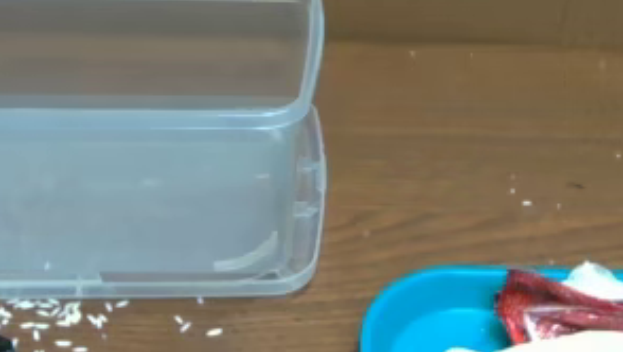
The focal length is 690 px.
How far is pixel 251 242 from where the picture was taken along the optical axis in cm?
33.2

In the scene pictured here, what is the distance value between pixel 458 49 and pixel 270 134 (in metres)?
0.348

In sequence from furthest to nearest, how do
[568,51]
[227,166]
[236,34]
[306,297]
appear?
[568,51], [236,34], [306,297], [227,166]

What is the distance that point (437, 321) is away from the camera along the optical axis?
0.326m

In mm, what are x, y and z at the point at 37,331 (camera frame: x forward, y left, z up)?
(329, 125, -71)

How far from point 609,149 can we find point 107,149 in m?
0.331

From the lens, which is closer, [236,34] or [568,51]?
[236,34]

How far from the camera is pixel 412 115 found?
49.3 centimetres

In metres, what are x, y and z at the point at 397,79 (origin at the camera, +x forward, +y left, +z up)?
(0.541, -0.069, 0.077)

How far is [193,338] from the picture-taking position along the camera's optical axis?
324 mm

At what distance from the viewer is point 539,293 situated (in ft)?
1.017

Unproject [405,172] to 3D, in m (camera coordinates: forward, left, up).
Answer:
(0.435, -0.060, 0.002)

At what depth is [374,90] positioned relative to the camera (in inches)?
20.63

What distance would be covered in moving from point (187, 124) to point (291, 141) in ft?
0.140

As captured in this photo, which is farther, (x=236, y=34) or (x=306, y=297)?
(x=236, y=34)

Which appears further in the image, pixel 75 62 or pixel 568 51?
pixel 568 51

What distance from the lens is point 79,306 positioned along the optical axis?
0.341m

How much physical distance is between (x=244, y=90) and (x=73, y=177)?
175 millimetres

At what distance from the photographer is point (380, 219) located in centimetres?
39.6

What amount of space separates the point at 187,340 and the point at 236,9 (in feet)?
0.652

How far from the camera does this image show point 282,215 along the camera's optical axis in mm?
318

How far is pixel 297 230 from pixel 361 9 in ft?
0.978

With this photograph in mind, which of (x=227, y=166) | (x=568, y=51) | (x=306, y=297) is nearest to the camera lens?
(x=227, y=166)
